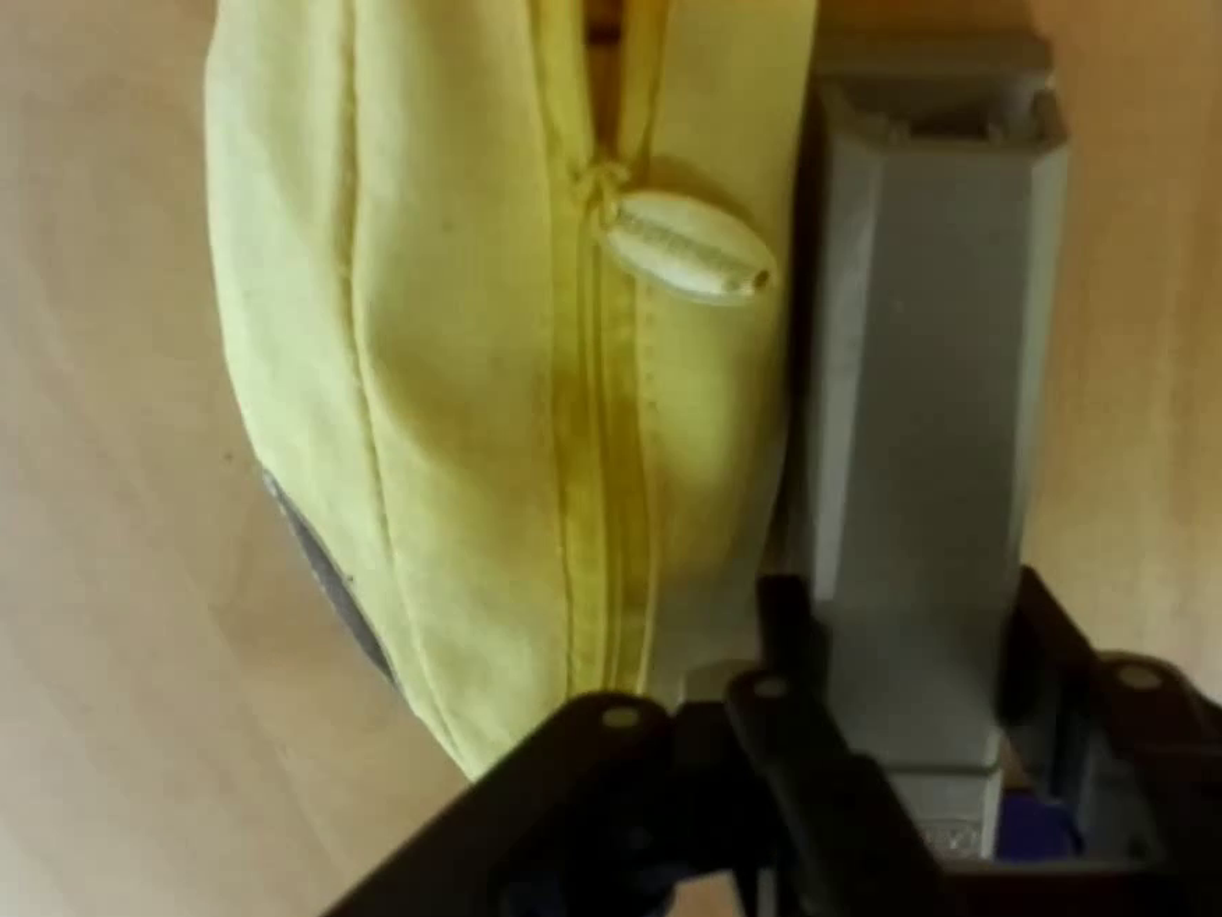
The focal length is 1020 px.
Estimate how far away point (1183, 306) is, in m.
0.17
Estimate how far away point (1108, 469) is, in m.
0.19
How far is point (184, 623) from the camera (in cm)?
22.7
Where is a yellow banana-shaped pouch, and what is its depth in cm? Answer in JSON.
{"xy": [472, 363], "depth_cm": 13.4}
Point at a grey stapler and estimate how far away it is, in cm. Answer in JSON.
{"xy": [935, 420], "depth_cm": 13.8}
